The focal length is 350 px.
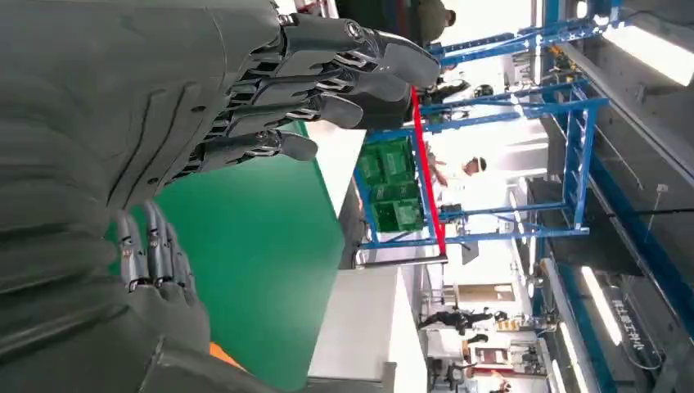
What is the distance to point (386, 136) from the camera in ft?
8.487
